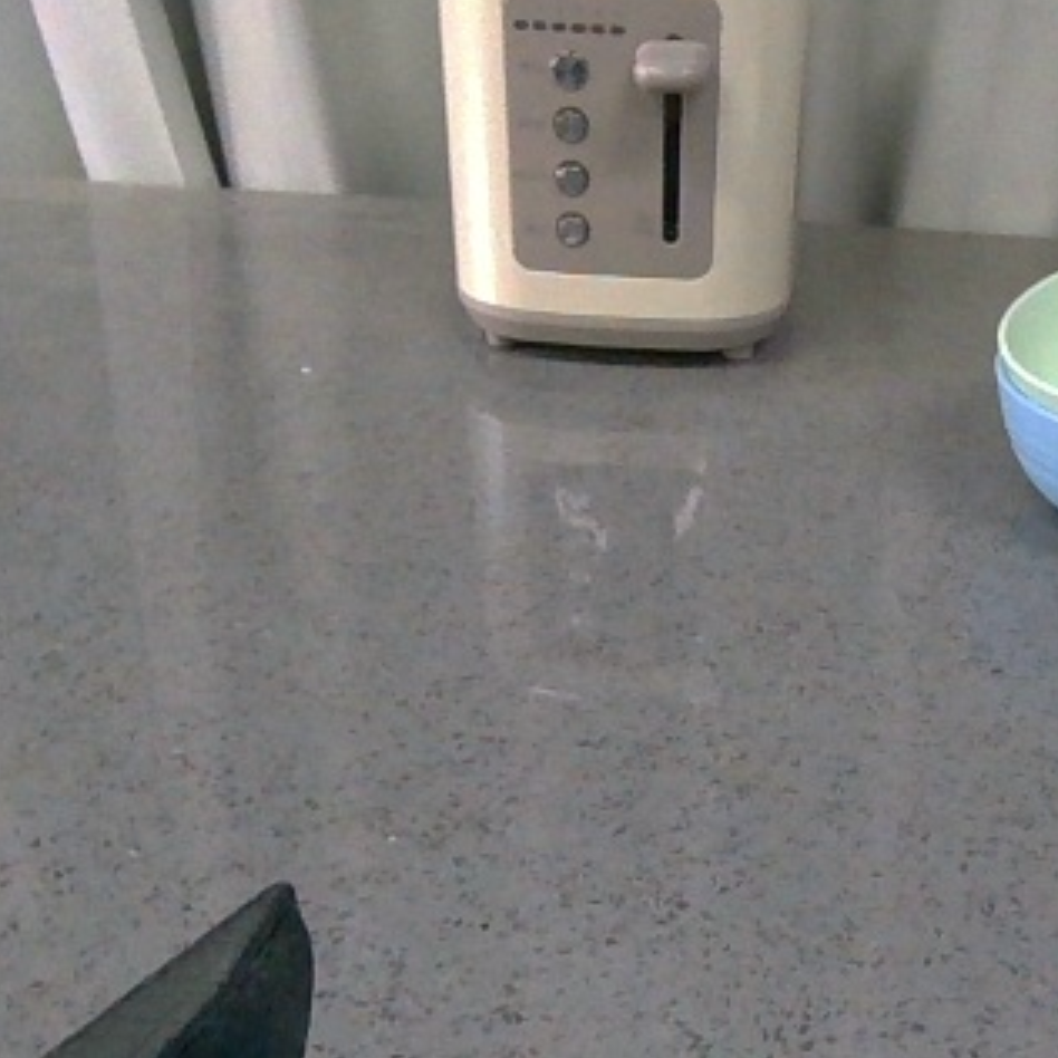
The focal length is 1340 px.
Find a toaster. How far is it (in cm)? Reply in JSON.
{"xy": [621, 8], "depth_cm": 49.8}
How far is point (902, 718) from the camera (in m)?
0.374
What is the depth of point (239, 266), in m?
0.712
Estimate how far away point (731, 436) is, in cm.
53.8
